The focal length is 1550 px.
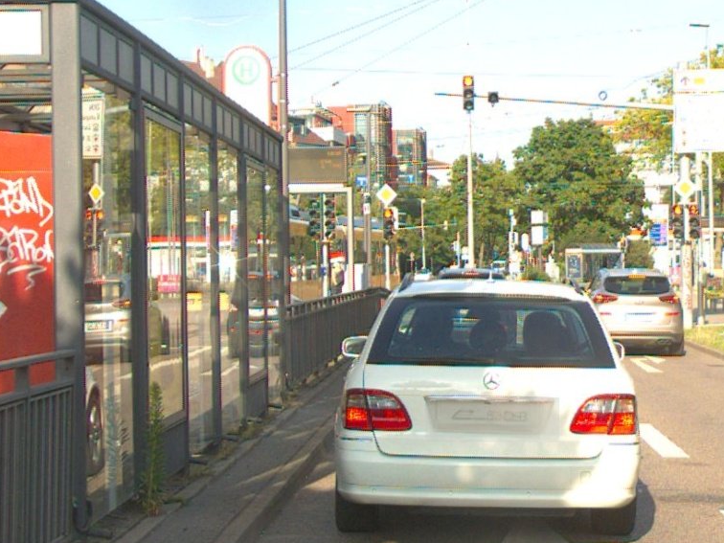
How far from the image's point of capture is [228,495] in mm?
9783

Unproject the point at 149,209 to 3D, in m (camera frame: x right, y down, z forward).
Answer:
(-1.21, -0.34, 9.00)

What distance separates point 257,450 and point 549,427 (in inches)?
181

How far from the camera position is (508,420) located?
8192 mm

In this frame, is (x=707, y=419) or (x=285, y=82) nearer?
(x=707, y=419)

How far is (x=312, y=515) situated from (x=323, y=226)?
32.4 meters

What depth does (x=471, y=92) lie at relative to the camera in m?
37.8

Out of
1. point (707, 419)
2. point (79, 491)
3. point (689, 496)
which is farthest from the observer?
point (707, 419)

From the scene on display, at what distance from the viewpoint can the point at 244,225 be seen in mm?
12984

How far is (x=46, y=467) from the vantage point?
690 centimetres

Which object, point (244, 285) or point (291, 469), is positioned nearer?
point (291, 469)

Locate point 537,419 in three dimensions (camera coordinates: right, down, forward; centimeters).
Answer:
(92, 75, 811)

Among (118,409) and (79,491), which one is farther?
(118,409)

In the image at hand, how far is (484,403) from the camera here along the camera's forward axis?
8.12 meters

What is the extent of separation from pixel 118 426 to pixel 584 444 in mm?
2548

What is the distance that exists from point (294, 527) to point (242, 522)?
0.64 m

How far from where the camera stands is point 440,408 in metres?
8.14

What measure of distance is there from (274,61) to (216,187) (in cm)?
614

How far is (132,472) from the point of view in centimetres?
876

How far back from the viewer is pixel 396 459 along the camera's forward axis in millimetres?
8118

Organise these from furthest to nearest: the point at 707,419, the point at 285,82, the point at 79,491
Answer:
the point at 285,82
the point at 707,419
the point at 79,491

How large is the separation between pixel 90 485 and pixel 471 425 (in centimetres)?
199

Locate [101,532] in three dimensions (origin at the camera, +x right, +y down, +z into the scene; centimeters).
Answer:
(-123, 119, 751)
